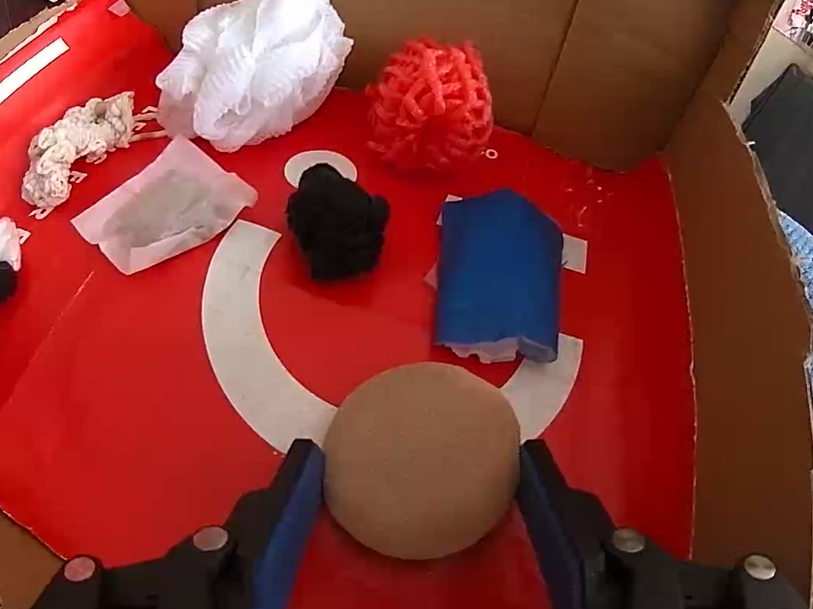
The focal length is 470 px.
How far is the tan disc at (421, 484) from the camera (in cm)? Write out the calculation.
True span: about 5.2 cm
Edges: (421, 363), (421, 559)
Span in the image = 559 - 363 = 196 px
Distance = focal length * true span / span in the image = 470 * 5.2 / 196 = 12.5 cm
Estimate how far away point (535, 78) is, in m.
0.20
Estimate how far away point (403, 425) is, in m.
0.12
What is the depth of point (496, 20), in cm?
18.3
